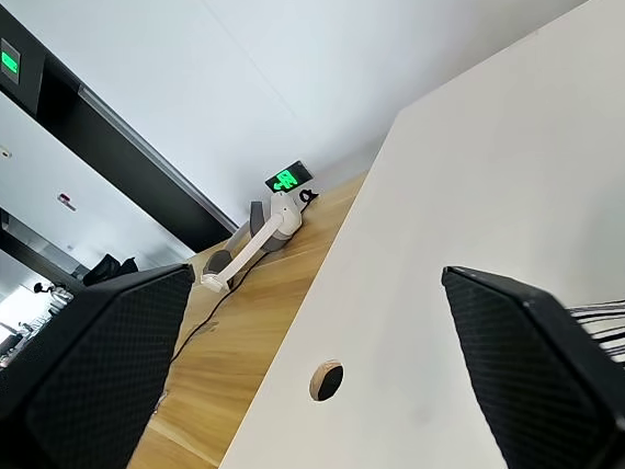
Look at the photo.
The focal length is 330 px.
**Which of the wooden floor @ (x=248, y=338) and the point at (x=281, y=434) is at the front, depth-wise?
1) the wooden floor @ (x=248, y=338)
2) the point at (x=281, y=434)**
2

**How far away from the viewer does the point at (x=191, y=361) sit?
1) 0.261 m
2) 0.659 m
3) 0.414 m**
2

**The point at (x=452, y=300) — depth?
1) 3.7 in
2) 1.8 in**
1

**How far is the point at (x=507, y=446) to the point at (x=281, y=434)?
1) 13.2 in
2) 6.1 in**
1

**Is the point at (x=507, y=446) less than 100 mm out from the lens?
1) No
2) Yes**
2

